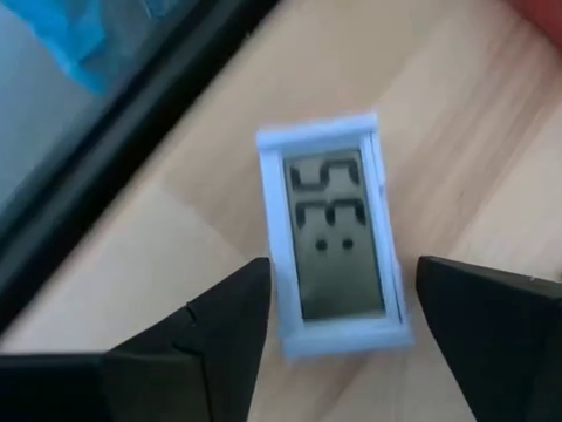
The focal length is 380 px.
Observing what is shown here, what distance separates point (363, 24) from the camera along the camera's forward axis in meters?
0.125

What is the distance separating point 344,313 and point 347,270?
12mm

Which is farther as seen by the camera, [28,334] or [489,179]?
[28,334]

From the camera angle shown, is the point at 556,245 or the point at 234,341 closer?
the point at 234,341

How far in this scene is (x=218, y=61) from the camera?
0.444 ft

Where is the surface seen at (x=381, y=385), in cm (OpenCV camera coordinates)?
(2.9, 5.0, 10.6)

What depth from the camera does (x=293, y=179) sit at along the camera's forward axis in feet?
0.353

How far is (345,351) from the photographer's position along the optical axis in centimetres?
10.1

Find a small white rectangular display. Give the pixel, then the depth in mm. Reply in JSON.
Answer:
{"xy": [336, 249], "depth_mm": 104}

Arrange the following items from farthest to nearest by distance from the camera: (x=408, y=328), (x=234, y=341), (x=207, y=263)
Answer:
(x=207, y=263) → (x=408, y=328) → (x=234, y=341)

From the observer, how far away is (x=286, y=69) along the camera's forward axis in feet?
0.419

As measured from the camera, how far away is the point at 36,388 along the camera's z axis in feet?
0.120

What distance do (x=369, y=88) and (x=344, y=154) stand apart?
0.031 m

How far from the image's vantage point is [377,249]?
3.97 inches

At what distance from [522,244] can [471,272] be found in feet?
0.130

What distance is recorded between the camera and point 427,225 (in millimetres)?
111

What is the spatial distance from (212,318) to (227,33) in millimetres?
103

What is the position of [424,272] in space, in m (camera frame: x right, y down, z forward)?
(0.039, 0.016, 0.099)
